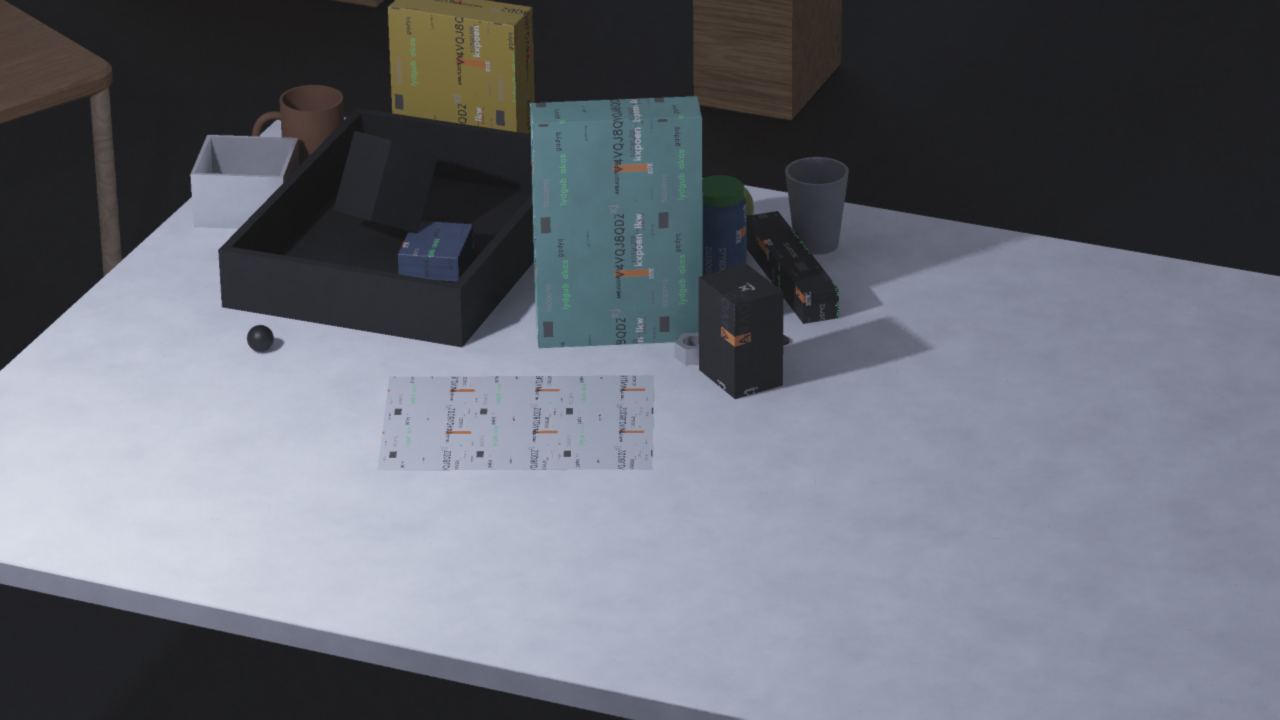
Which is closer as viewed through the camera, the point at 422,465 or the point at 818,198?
the point at 422,465

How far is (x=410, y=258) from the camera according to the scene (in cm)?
525.5

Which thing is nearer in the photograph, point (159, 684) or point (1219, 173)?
point (159, 684)

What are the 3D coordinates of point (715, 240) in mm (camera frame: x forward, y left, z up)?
(5145, -86, 136)

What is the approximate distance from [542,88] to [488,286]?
7.448 feet

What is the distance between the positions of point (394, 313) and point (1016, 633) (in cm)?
92.6

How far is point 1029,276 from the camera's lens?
5.26 meters

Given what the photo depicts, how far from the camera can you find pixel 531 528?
4.77m

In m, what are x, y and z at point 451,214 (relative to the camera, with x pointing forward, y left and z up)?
(5.413, 0.226, 0.174)

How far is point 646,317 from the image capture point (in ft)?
16.77

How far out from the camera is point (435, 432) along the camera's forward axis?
195.02 inches

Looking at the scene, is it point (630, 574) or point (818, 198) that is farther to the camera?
point (818, 198)

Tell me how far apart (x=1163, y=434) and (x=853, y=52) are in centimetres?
267.0

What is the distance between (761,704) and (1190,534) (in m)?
0.56

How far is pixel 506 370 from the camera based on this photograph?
16.655 feet

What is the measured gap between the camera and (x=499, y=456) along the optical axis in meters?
4.91

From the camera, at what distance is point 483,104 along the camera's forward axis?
548.5 cm
